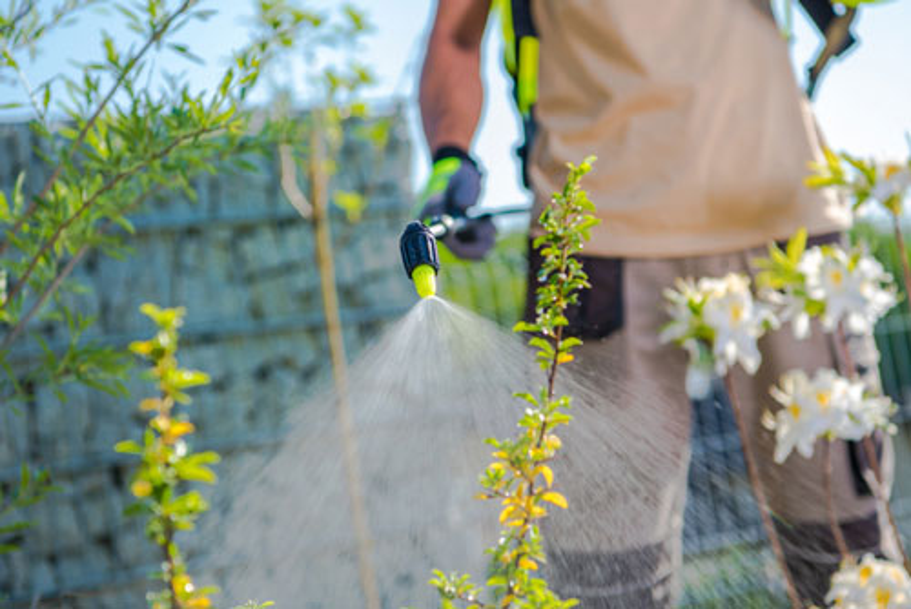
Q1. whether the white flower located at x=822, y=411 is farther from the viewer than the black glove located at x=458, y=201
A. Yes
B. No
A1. B. No

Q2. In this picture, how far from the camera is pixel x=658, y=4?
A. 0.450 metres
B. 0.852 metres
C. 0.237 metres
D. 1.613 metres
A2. D. 1.613 metres

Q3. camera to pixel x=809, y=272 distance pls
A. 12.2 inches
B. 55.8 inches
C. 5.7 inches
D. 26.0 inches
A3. B. 55.8 inches

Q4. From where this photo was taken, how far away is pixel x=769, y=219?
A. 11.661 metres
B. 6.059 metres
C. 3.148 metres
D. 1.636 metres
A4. D. 1.636 metres

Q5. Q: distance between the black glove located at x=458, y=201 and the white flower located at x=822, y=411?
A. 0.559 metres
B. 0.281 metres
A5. A. 0.559 metres

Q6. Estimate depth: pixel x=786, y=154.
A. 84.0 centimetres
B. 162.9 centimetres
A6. B. 162.9 centimetres

